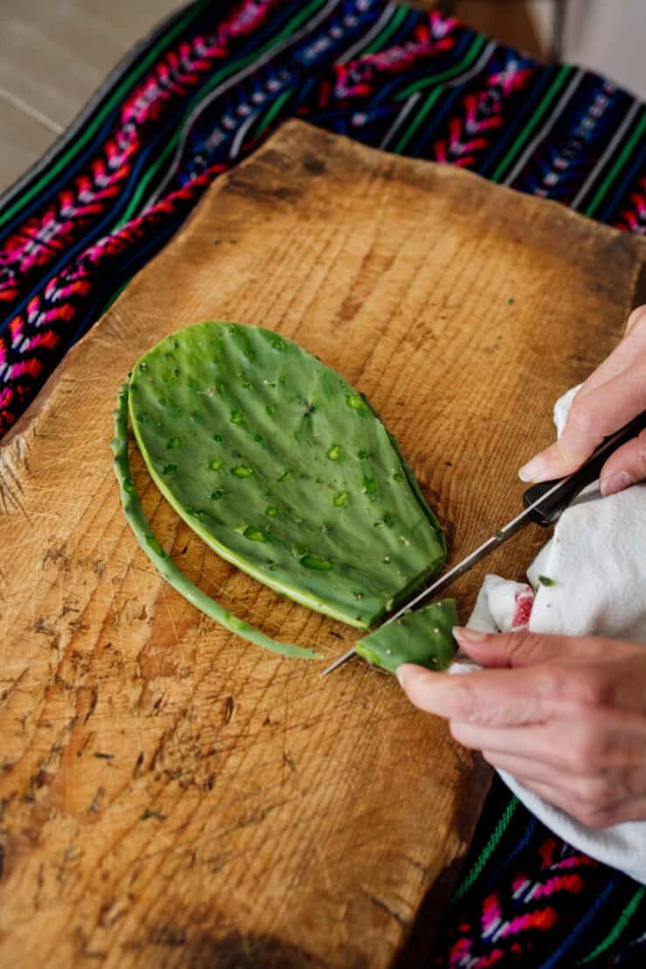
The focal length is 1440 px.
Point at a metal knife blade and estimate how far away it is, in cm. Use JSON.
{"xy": [454, 572], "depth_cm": 63.6}
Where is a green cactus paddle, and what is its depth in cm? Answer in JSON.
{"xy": [282, 468], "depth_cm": 66.3}
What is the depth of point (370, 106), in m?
0.898
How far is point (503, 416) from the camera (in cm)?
70.7
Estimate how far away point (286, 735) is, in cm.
60.4
